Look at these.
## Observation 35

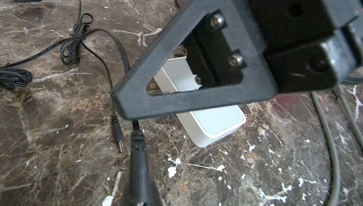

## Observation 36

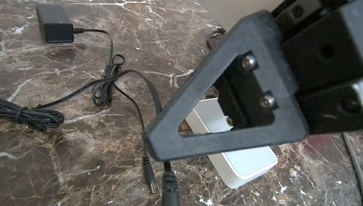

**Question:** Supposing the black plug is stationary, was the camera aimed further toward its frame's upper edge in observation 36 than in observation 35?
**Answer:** Yes

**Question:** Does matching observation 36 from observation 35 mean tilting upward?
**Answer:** Yes

